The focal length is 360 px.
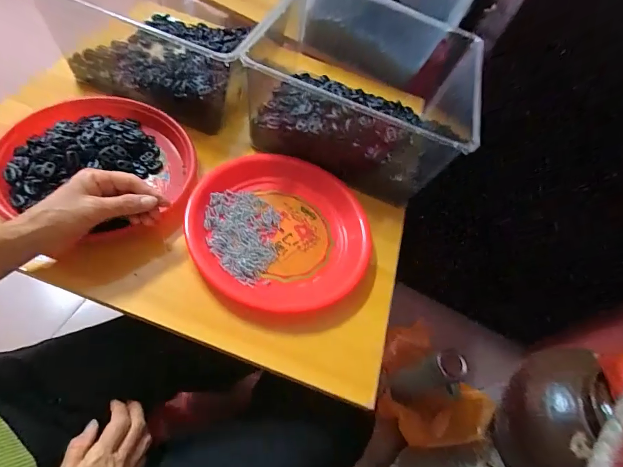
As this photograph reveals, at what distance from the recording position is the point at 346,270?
1.444ft

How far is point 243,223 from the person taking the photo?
45.5 cm

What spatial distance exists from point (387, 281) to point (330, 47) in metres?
0.52

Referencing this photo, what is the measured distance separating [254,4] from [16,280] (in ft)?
2.62

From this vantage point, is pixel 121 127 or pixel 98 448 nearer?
pixel 98 448

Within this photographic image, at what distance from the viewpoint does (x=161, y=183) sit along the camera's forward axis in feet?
1.51

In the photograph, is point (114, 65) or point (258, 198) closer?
point (258, 198)

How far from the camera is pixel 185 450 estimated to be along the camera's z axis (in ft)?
1.46

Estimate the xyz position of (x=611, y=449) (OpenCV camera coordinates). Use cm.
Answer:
(28.8, 21.0, 38.2)

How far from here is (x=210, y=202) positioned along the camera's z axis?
1.495 ft

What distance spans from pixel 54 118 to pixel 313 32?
0.51 meters

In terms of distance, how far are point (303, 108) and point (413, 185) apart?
281 millimetres

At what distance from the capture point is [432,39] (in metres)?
0.69

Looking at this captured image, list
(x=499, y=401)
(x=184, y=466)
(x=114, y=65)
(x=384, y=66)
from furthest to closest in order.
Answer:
(x=499, y=401) > (x=384, y=66) > (x=114, y=65) > (x=184, y=466)

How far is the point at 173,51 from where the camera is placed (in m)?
0.63

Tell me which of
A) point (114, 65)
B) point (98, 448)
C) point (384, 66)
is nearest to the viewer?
point (98, 448)

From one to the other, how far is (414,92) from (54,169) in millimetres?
668

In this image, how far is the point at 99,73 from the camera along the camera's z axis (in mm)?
528

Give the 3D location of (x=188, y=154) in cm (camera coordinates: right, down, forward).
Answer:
(-17.5, -11.1, 49.3)

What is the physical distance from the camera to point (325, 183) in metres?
0.53

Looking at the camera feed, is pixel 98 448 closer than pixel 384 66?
Yes

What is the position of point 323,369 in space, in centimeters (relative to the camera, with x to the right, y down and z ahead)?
(1.1, 14.5, 38.8)

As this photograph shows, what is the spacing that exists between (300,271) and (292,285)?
0.02 meters
